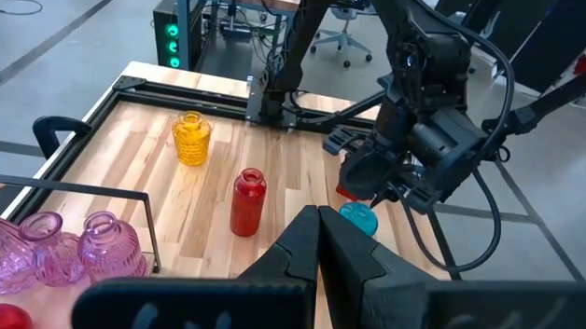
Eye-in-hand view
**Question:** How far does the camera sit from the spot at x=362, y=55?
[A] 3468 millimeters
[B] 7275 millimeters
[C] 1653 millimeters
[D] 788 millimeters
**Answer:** A

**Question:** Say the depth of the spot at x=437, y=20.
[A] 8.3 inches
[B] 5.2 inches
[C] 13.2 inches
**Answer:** C

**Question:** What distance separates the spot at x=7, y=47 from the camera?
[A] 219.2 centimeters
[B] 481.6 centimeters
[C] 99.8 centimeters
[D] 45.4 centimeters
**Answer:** A

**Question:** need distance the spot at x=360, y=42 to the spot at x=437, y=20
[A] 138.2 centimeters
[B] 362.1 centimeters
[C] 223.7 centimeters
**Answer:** B

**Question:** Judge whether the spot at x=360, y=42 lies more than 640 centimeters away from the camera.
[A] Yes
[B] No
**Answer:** B

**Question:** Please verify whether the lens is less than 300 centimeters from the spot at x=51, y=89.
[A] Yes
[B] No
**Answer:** A

